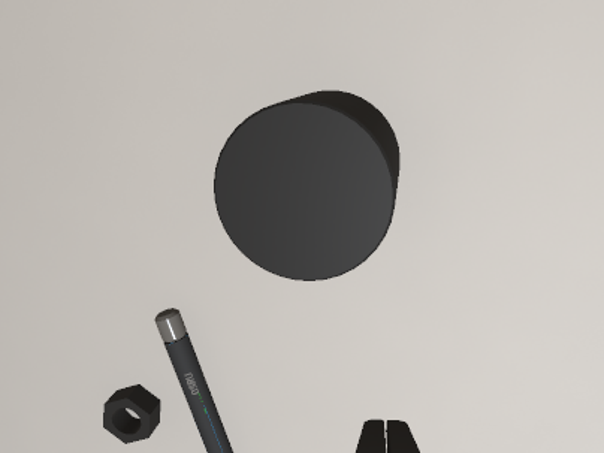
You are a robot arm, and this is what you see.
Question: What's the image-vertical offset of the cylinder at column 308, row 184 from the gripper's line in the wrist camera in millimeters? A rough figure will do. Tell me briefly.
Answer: Target offset 50 mm up.

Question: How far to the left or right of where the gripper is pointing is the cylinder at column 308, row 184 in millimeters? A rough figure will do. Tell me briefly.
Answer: 17 mm to the left.

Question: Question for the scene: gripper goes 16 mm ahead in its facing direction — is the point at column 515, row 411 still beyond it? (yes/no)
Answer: Yes.

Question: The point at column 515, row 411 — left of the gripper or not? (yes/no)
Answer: No.

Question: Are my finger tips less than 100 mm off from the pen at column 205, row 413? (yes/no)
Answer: Yes.

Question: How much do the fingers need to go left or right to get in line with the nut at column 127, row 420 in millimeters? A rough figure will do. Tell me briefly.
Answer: 83 mm to the left, roughly.

